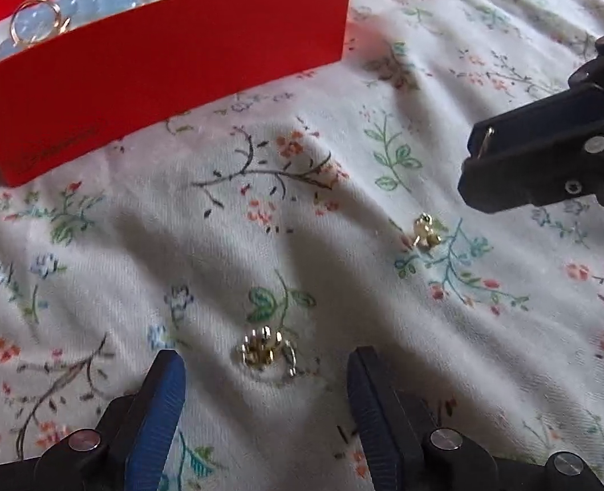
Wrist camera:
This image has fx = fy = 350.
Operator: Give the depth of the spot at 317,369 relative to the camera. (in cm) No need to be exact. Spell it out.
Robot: twelve centimetres
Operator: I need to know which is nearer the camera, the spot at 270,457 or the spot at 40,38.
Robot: the spot at 270,457
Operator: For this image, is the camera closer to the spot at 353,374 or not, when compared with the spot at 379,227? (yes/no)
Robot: yes
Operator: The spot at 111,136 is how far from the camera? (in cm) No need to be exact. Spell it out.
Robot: sixteen centimetres
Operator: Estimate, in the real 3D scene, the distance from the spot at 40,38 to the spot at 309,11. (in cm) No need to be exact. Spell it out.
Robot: twelve centimetres
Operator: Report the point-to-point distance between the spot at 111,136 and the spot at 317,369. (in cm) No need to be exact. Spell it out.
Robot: thirteen centimetres
